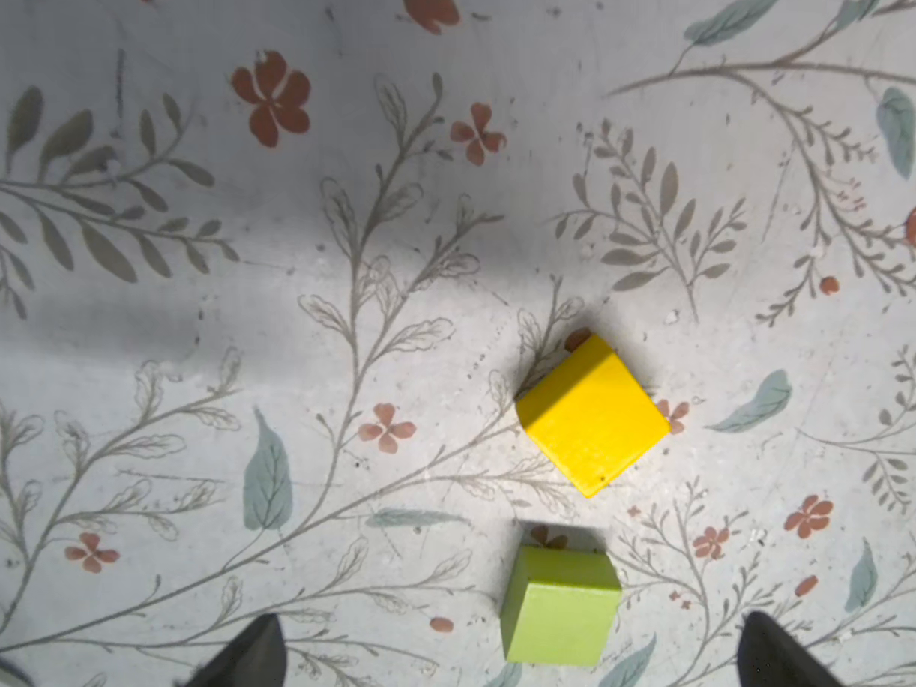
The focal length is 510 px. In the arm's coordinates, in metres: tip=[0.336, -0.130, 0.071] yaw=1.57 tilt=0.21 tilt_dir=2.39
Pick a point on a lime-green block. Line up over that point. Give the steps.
Lime-green block: pixel (562, 599)
Spot straight below the gripper: (475, 473)
Error right in the image ≈ 0.024 m
Error up in the image ≈ -0.034 m
Image right, in the arm's axes = (cos(yaw), sin(yaw)) = (cos(1.57), sin(1.57)) = (0.001, 1.000)
Image up, in the arm's axes = (-sin(yaw), cos(yaw)) = (-1.000, 0.001)
Move = error right * image right + error up * image up = 0.024 * (0.001, 1.000) + (-0.034) * (-1.000, 0.001) = (0.034, 0.024) m
Goal = tip + move = (0.336, -0.130) + (0.034, 0.024) = (0.370, -0.106) m
Length of the move = sqrt(0.034^2 + 0.024^2) = 0.042 m
Lined up before the move (within 0.02 m)? 0.042 >= 0.02, so no
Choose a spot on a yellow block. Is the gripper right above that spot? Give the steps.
Yellow block: pixel (592, 421)
Spot straight below the gripper: (475, 473)
Error right in the image ≈ 0.029 m
Error up in the image ≈ 0.021 m
Image right, in the arm's axes = (cos(yaw), sin(yaw)) = (cos(1.57), sin(1.57)) = (0.001, 1.000)
Image up, in the arm's axes = (-sin(yaw), cos(yaw)) = (-1.000, 0.001)
Move = error right * image right + error up * image up = 0.029 * (0.001, 1.000) + 0.021 * (-1.000, 0.001) = (-0.021, 0.029) m
Goal = tip + move = (0.336, -0.130) + (-0.021, 0.029) = (0.315, -0.101) m
Length of the move = sqrt((-0.021)^2 + 0.029^2) = 0.036 m
Lined up (within 0.02 m)? 0.036 >= 0.02, so no
